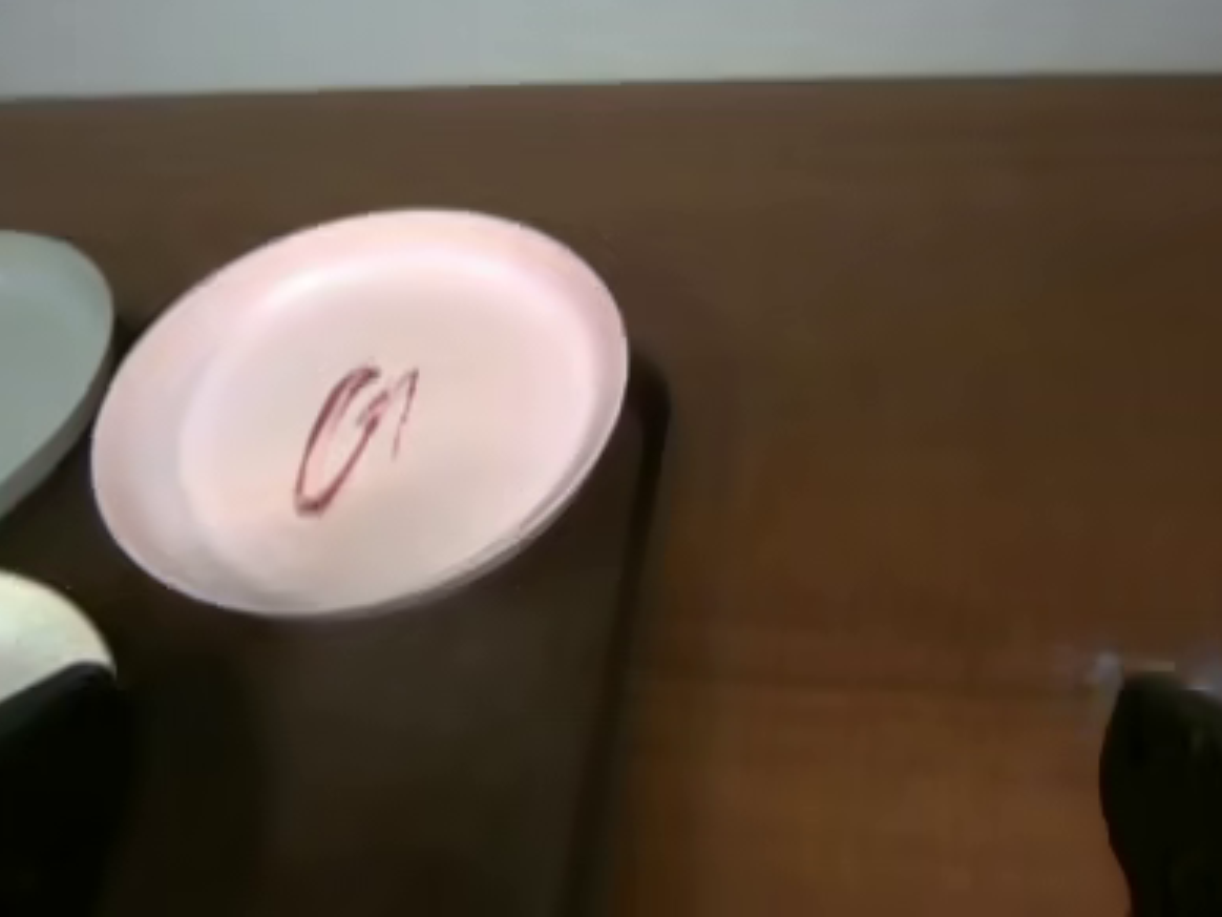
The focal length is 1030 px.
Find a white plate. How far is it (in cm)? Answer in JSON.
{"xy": [363, 401], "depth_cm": 37.7}
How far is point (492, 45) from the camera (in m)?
0.616
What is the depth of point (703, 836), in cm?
25.5
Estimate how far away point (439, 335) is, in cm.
39.7
